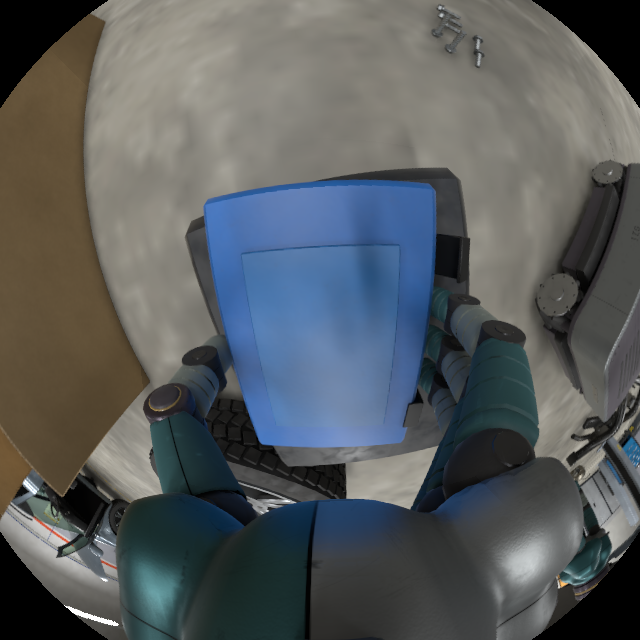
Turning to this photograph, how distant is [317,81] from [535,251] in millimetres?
602

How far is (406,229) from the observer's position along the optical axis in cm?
14.1

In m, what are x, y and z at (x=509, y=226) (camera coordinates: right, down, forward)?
(0.412, -0.203, 0.354)

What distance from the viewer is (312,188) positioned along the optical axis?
0.439ft

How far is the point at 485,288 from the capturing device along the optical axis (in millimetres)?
416

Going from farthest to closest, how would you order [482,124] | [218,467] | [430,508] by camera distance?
[482,124], [218,467], [430,508]

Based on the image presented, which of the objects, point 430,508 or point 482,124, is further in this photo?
point 482,124

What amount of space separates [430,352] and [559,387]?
96.7cm

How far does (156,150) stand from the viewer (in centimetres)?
31.8

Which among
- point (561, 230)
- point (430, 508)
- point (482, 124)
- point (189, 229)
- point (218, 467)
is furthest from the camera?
point (561, 230)

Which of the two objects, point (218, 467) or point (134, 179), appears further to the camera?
point (134, 179)

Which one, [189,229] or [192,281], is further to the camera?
[192,281]

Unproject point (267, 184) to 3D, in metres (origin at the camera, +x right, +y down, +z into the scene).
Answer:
(-0.095, -0.245, 0.361)

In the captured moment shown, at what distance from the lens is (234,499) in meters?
0.07

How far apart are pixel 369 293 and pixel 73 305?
664 millimetres

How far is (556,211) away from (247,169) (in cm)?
73.1

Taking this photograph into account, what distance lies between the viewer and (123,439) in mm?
806

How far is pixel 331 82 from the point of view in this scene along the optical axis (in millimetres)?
267

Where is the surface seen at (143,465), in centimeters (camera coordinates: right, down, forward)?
(-107.1, 88.3, 91.2)

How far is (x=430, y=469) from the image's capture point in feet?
0.36

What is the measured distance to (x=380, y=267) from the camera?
150 millimetres

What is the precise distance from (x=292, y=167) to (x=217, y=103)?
9.19 inches

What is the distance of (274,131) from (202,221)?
0.26 meters
